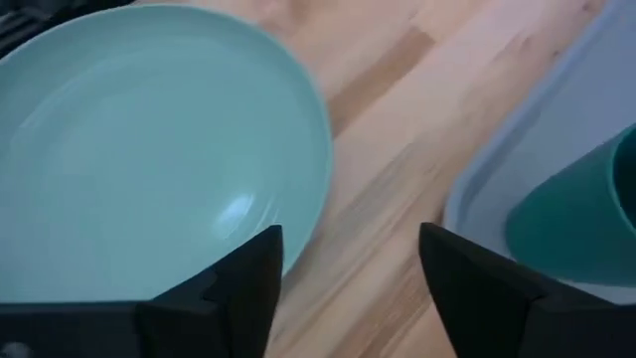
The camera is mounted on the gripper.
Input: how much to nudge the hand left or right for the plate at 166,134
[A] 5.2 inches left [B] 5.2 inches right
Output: [A]
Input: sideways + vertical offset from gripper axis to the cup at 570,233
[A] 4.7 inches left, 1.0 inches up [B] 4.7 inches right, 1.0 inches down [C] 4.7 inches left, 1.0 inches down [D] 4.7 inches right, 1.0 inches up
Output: [B]
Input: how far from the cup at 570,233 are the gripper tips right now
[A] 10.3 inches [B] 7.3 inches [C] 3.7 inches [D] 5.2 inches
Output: [D]
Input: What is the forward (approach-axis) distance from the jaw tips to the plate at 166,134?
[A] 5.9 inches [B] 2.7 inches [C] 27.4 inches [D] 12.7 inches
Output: [A]
